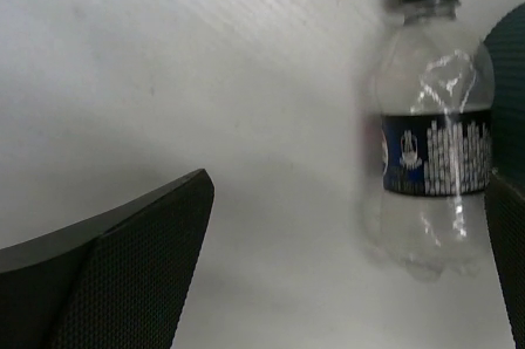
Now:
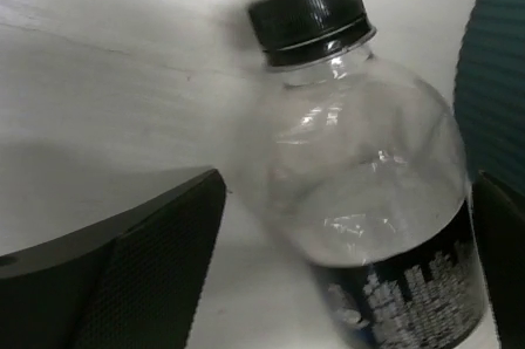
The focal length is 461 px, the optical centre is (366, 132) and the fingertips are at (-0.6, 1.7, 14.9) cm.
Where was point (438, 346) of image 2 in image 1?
[460, 189]
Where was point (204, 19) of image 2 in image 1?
out of view
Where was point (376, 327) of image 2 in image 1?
[426, 165]
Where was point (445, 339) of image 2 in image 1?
[466, 186]
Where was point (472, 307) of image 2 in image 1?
[484, 175]
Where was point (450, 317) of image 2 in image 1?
[471, 172]
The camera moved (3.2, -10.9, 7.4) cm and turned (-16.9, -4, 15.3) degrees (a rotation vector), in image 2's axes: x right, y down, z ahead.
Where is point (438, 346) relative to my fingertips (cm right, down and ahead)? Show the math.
Match in image 1: (460, 189)
Lens distortion: small
With the camera's turn undone = (460, 189) rotated by (16.9, 4, -15.3) degrees = (489, 21)
Parallax in y = 21 - 346 = -325 px
Pixels from centre = 21 - 132 = -111 px
Depth = (focal length × move down - pixels from centre × move ahead) / parallax = (461 × (-10.9) - (-111) × 7.4) / (-325) = (-5024.9 - (-821.4)) / (-325) = -4203.5 / (-325) = 12.9 cm
Right of the camera = (x - centre x) × depth / focal length = (438 - 366) × 12.9 / 461 = 2.0 cm
Down from the camera = (y - centre y) × depth / focal length = (346 - 132) × 12.9 / 461 = 6.0 cm
Offset = (right, down, depth) - fingertips = (2.0, 6.0, 12.9) - (-0.6, 1.7, 14.9) = (2.6, 4.3, -2.0) cm
Between the fingers? maybe
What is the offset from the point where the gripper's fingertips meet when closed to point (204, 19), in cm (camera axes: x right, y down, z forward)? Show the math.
Match in image 1: out of view, so can't triangulate
Estimated depth ≈ 13.0 cm
Right of the camera = (x - centre x) × depth / focal length = (204 - 366) × 13.0 / 461 = -4.6 cm
Down from the camera = (y - centre y) × depth / focal length = (19 - 132) × 13.0 / 461 = -3.2 cm
Offset = (right, down, depth) - fingertips = (-4.6, -3.2, 13.0) - (-0.6, 1.7, 14.9) = (-4.0, -4.9, -1.9) cm
Between the fingers? no
